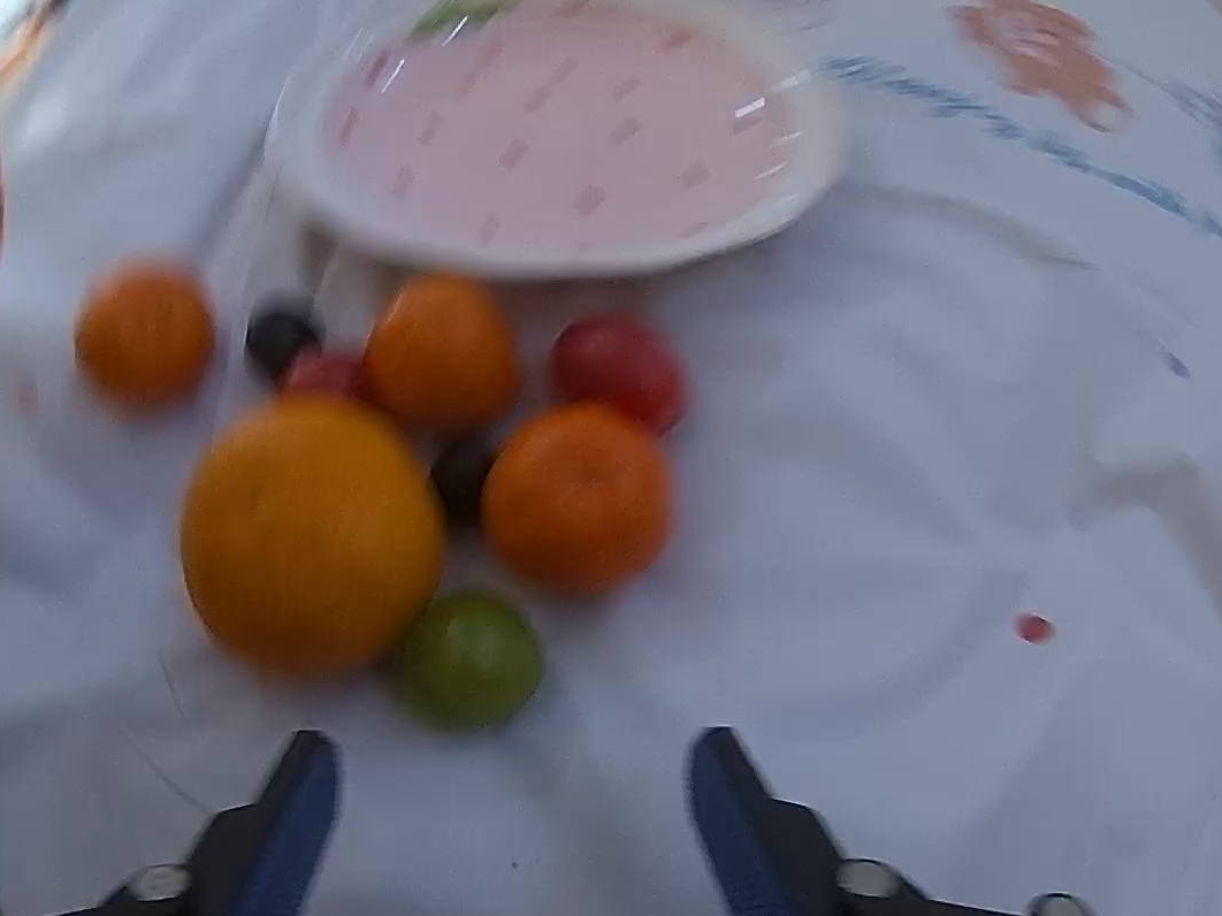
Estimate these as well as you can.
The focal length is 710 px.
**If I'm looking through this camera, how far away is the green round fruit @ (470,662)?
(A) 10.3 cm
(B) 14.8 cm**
B

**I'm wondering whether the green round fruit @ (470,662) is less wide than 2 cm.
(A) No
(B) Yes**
A

